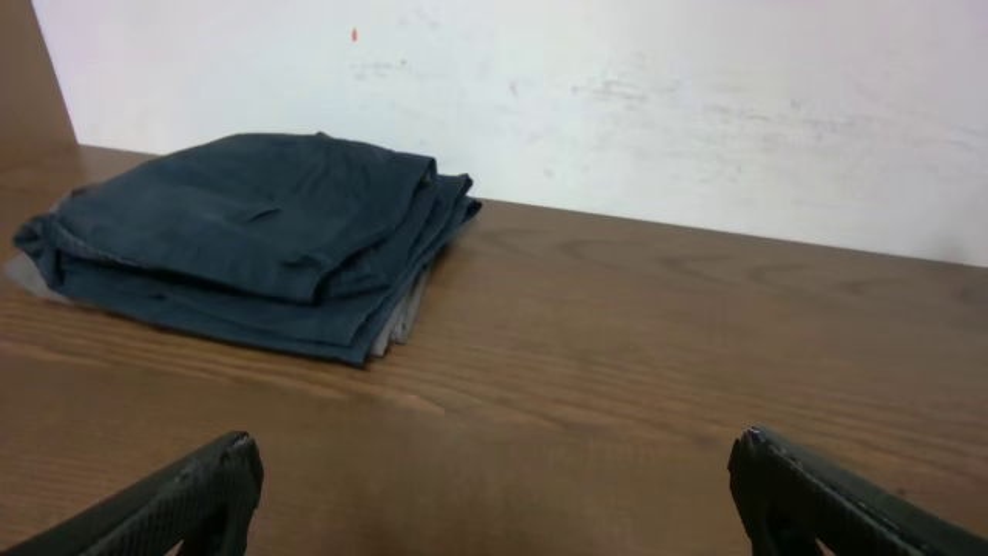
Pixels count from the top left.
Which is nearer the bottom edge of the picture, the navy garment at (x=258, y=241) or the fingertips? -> The fingertips.
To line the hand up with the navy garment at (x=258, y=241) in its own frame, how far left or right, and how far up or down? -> Left: 171 millimetres, down: 61 millimetres.
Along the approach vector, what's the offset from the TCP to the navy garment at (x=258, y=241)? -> 260 millimetres.
